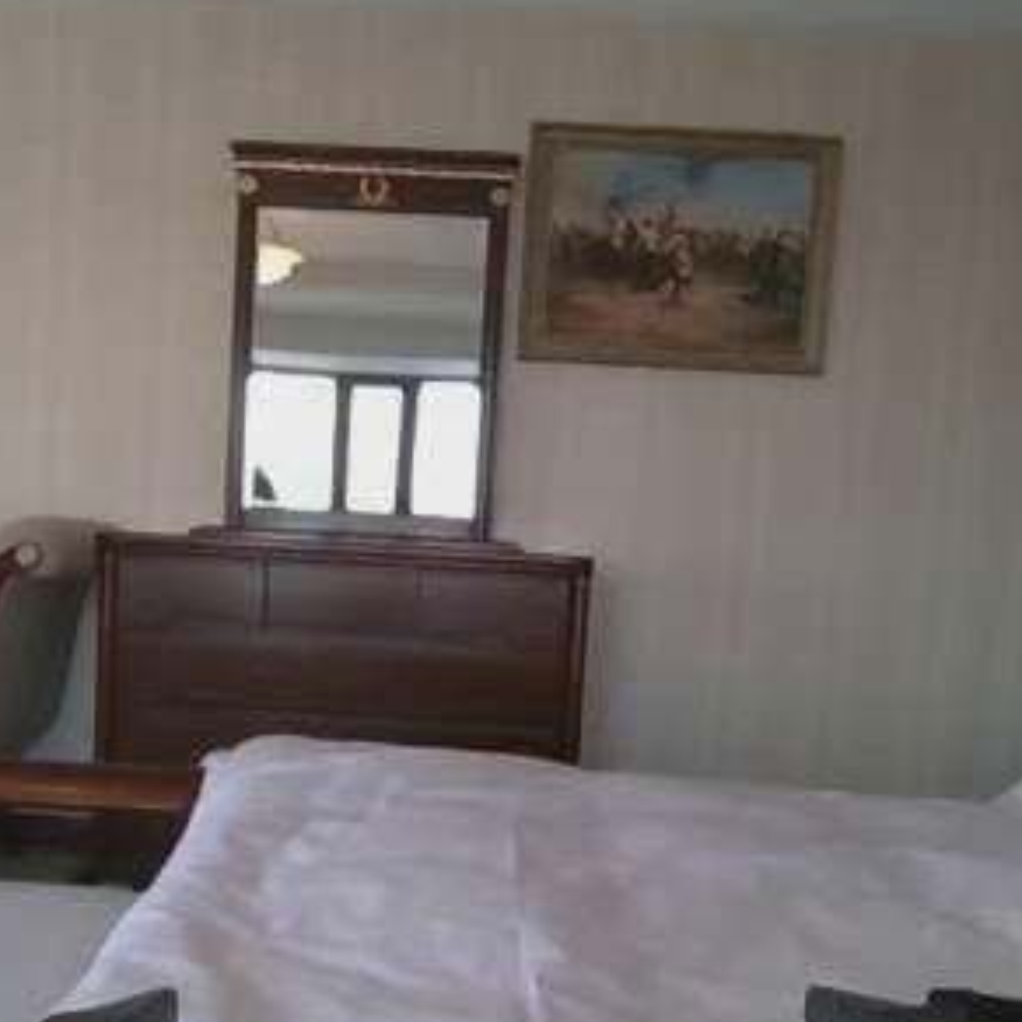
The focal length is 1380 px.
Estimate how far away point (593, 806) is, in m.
1.451
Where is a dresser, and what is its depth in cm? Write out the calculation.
Position in the image: (239, 631)
Opposite edges: (99, 649), (582, 649)
Span in pixels = 582 - 99 = 483 px
Real span: about 112.5 cm
Distance = focal length * real span / span in pixels = 1380 * 112.5 / 483 = 321.4 cm
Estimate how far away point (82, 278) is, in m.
3.597
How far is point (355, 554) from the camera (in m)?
3.188
